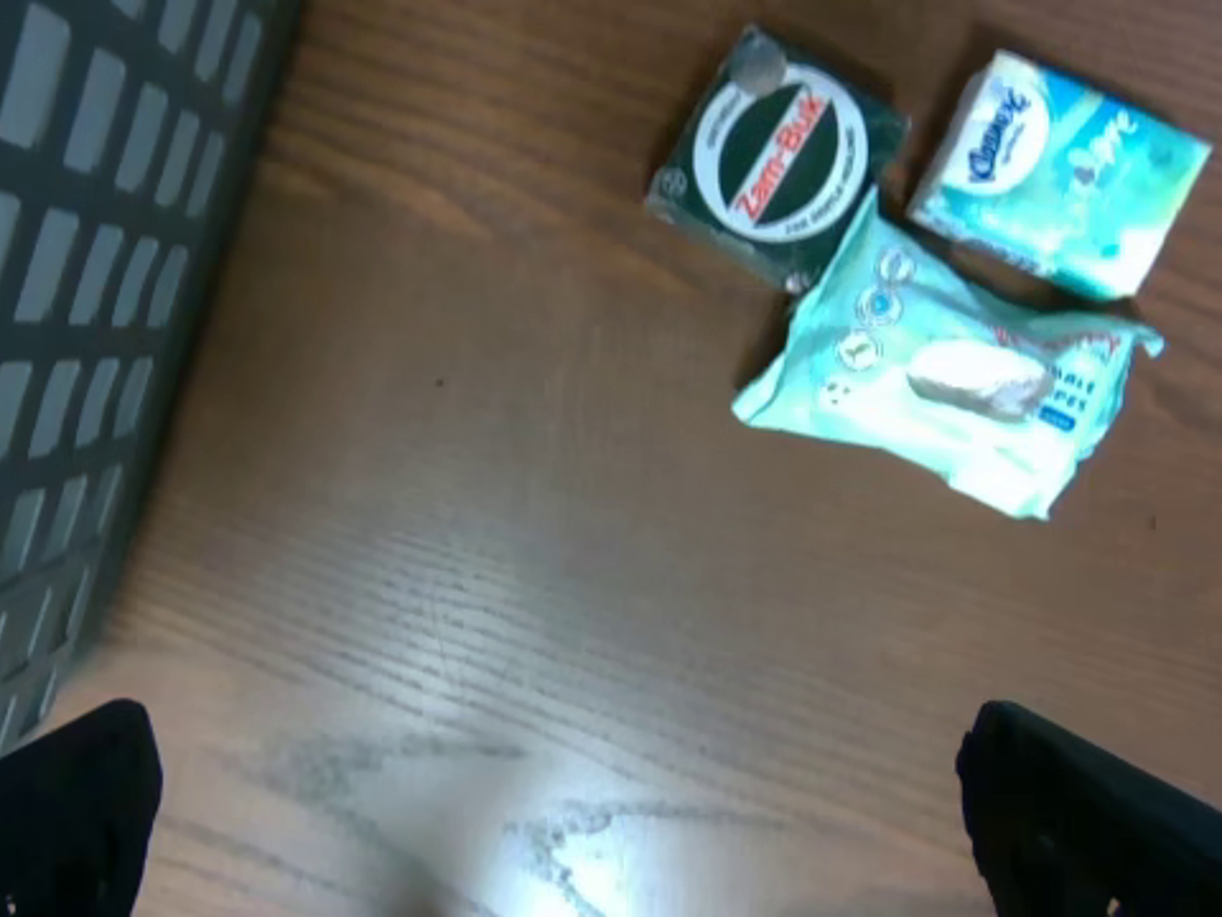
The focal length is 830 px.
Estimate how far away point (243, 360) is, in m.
0.307
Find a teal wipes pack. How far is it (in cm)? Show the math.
Location: (950, 383)
Endpoints: (801, 303), (1093, 448)
Span in the image = √((1093 − 801)² + (448 − 303)²) = 326 px
Actual span ≈ 10.3 cm
Depth = focal length × actual span ÷ span in the image = 830 × 10.3 ÷ 326 = 26.2 cm
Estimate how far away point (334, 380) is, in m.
0.306
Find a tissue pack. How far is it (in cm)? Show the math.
Location: (1060, 164)
Endpoints: (951, 128), (1166, 233)
Span in the image = √((1166 − 951)² + (233 − 128)²) = 239 px
Actual span ≈ 7.5 cm
Depth = focal length × actual span ÷ span in the image = 830 × 7.5 ÷ 239 = 26.0 cm
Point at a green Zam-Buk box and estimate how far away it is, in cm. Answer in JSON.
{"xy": [775, 159], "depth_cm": 26.6}
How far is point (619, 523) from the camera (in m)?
0.305
